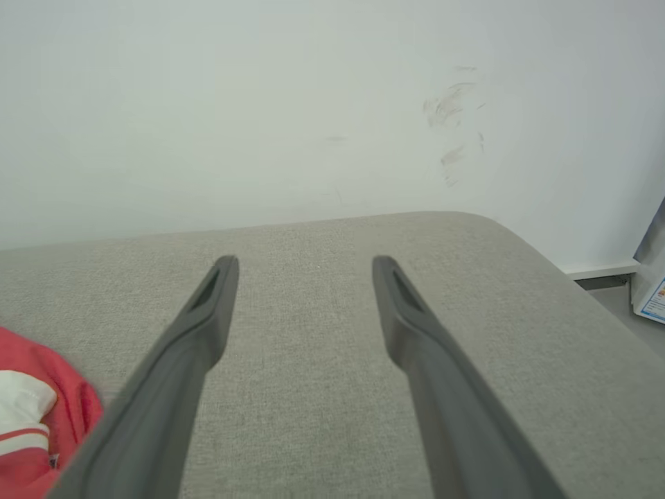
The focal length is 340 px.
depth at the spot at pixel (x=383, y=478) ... 198 mm.
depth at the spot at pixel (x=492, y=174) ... 652 mm.
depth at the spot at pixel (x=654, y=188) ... 733 mm.
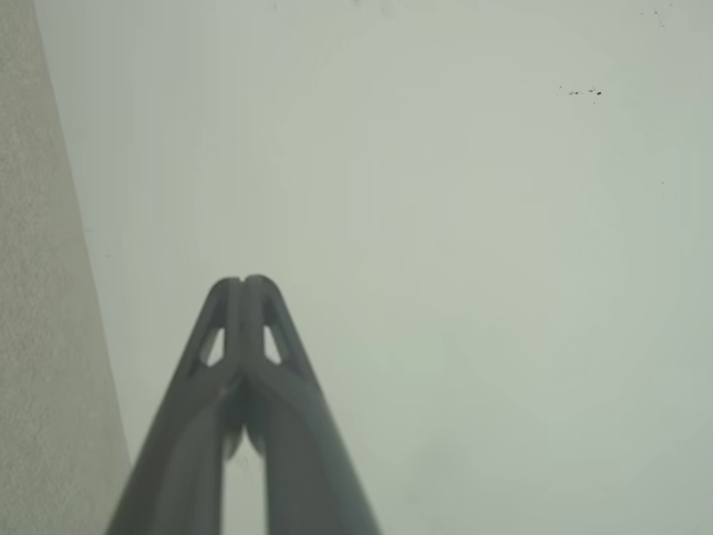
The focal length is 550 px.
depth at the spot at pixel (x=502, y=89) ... 602 mm.
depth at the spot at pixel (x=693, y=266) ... 775 mm.
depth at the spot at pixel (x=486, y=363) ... 841 mm.
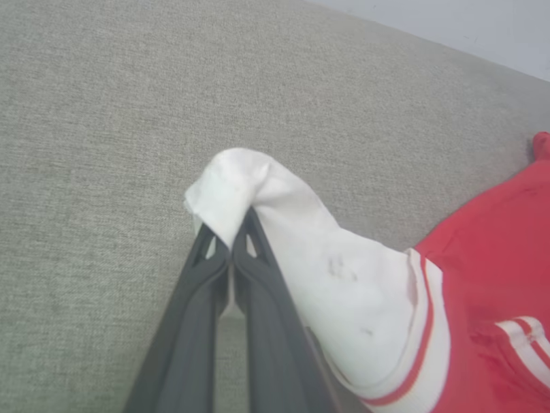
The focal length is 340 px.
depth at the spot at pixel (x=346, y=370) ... 123 mm.
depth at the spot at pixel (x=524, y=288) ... 222 mm.
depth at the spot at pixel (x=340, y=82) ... 284 mm.
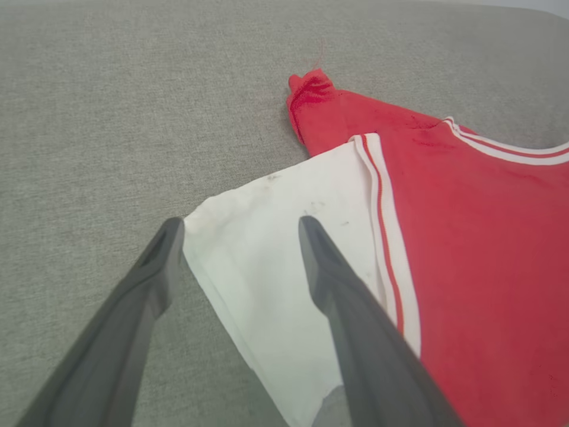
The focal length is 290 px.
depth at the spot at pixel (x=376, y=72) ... 267 mm.
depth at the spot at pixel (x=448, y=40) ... 326 mm.
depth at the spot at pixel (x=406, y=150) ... 212 mm.
